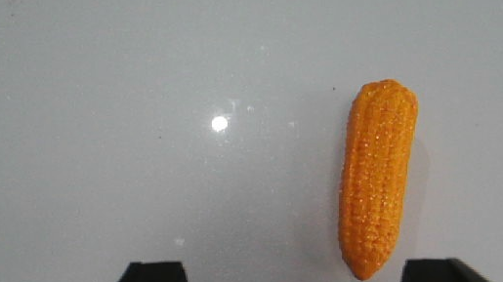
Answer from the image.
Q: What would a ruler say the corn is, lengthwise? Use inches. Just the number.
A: 5.3
